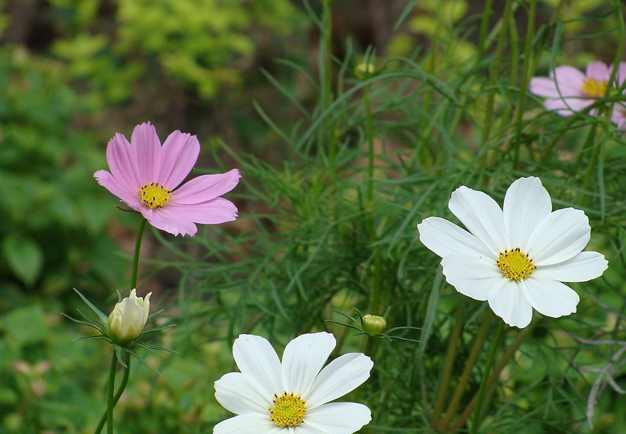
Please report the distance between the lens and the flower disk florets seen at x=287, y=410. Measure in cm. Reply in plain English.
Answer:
That's 44.5 centimetres.
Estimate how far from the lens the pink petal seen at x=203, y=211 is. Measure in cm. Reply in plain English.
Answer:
Maybe 48.4 centimetres.
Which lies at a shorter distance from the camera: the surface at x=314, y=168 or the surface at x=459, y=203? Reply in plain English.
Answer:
That would be the surface at x=459, y=203.
